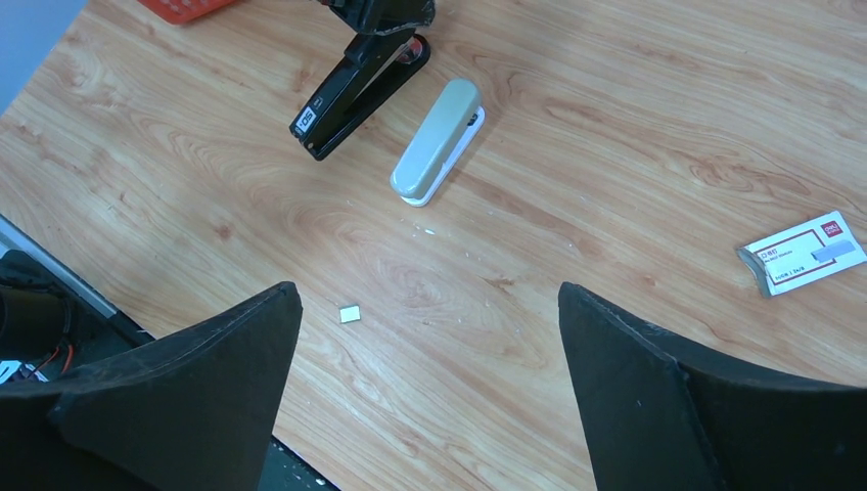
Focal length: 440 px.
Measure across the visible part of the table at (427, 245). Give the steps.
Real size ≈ 64.7 cm
Edges: (41, 245), (739, 245)
Apparent size = 739 - 41 = 698 px
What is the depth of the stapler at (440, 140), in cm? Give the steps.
Real size ≈ 10.4 cm
Edges: (402, 198), (476, 87)
Apparent size = sqrt((476 - 402)^2 + (198 - 87)^2) = 133 px
Depth = focal length * real size / apparent size = 440 * 10.4 / 133 = 34.4 cm
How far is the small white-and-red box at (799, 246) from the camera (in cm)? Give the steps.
Real size ≈ 4.0 cm
Edges: (792, 227), (813, 282)
Apparent size = sqrt((813 - 792)^2 + (282 - 227)^2) = 59 px
Depth = focal length * real size / apparent size = 440 * 4.0 / 59 = 29.8 cm
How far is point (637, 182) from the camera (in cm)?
35.0
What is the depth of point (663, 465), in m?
0.083
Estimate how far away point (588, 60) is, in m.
0.382
